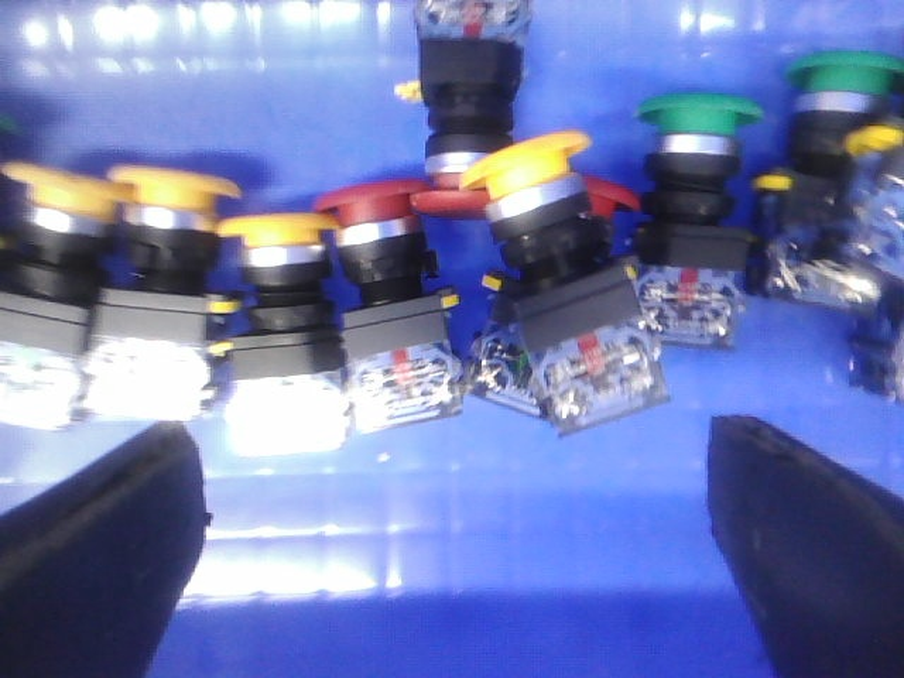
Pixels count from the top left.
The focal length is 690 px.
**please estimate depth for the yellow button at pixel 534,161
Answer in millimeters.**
189 millimeters.

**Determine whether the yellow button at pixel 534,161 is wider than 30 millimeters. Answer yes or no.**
No.

